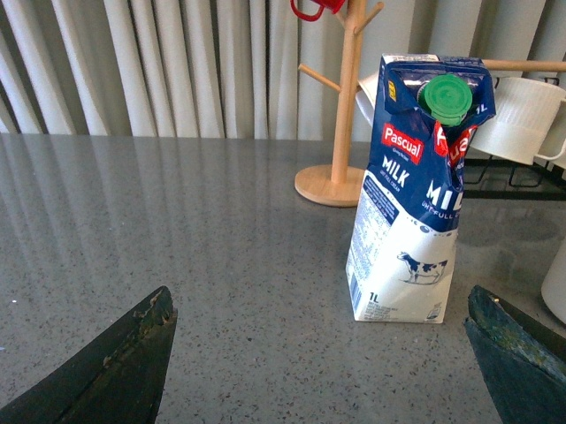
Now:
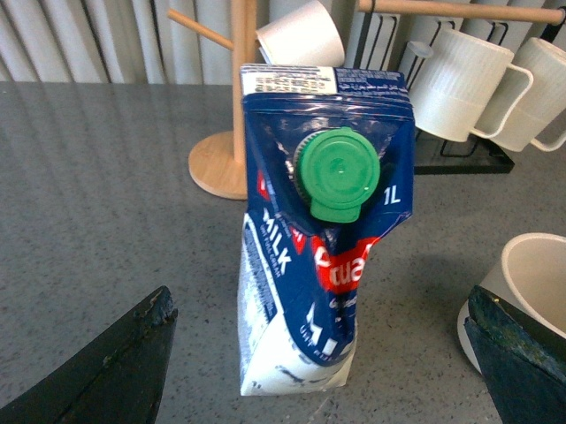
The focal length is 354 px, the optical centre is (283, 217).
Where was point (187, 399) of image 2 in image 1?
[312, 318]
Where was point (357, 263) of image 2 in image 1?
[463, 141]
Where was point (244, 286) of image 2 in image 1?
[363, 220]
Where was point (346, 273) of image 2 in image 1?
[455, 152]
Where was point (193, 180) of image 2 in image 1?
[299, 193]
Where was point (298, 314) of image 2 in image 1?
[418, 199]
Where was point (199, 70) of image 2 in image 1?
[295, 129]
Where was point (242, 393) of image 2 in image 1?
[356, 317]
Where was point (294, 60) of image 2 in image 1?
hidden
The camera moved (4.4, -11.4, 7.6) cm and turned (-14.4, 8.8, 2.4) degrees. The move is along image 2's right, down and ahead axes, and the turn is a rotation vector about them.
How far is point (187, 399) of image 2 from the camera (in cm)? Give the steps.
In image 1: (312, 318)
Lens distortion: small
With the camera's turn undone = (312, 318) rotated by (14.4, -8.8, -2.4) degrees = (259, 226)
Shift in y = 226 - 399 = -173 px
Pixels from centre = 226 - 217 = 9 px
Depth = (focal length · move down - pixels from centre · move ahead) / shift = (354 · (-11.4) - 9 · 7.6) / (-173) = (-4035.6 - 68.4) / (-173) = -4104 / (-173) = 23.7 cm
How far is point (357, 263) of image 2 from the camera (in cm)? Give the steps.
In image 1: (463, 141)
Lens distortion: small
With the camera's turn undone = (463, 141) rotated by (14.4, -8.8, -2.4) degrees = (406, 42)
Shift in y = 42 - 263 = -221 px
Pixels from centre = 42 - 217 = -175 px
Depth = (focal length · move down - pixels from centre · move ahead) / shift = (354 · (-11.4) - (-175) · 7.6) / (-221) = (-4035.6 - (-1330)) / (-221) = -2705.6 / (-221) = 12.2 cm
